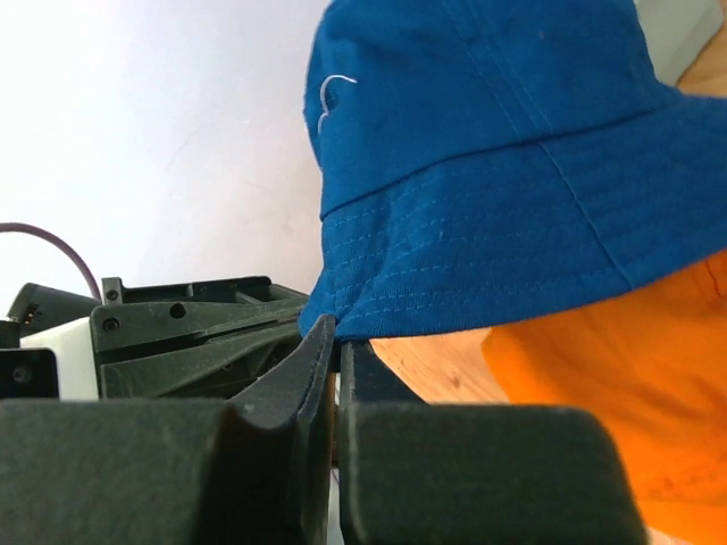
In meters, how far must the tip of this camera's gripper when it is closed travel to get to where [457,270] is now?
0.043

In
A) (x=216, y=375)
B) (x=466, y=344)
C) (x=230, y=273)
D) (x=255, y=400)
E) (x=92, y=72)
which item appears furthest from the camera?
(x=230, y=273)

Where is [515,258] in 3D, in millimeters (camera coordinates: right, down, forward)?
(49, -3, 139)

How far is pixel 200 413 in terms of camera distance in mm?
33

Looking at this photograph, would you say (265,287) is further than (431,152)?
Yes

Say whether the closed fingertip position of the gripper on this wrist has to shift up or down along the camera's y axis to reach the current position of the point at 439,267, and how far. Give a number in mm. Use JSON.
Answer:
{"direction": "up", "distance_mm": 20}

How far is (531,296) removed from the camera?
0.132 meters

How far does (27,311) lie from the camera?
26.5 centimetres

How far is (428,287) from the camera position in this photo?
136 mm

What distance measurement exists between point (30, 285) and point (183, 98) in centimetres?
57.9

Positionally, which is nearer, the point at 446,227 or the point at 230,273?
the point at 446,227

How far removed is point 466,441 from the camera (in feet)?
0.104

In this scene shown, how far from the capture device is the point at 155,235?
79.7 cm

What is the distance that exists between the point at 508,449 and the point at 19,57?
2.900ft

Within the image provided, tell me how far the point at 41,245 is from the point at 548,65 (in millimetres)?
835

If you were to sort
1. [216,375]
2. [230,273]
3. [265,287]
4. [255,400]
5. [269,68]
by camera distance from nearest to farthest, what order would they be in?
[255,400], [216,375], [265,287], [269,68], [230,273]

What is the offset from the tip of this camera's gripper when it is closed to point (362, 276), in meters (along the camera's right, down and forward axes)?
(0.007, -0.017, 0.004)

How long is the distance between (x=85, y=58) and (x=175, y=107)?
0.472 feet

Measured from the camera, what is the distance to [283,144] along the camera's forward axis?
84.5 centimetres

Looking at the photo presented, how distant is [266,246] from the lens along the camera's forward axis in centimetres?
88.3

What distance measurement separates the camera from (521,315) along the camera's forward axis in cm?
12.9

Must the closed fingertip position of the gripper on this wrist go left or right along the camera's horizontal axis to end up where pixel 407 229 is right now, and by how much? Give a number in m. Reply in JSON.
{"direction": "right", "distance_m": 0.023}

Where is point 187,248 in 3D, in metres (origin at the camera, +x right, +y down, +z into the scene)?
(-0.322, -0.040, 0.824)

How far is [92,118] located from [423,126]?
2.444ft

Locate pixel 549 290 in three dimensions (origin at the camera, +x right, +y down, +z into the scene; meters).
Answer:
(0.057, 0.006, 0.132)

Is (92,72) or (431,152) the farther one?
(92,72)

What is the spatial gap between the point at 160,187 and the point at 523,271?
2.544 feet
